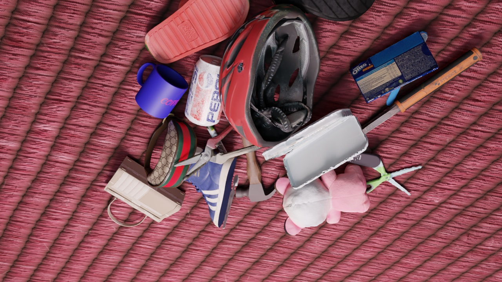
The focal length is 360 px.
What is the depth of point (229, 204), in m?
0.791
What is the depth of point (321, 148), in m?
0.724
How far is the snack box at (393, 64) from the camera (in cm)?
73.2
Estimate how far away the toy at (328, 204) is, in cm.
85.1
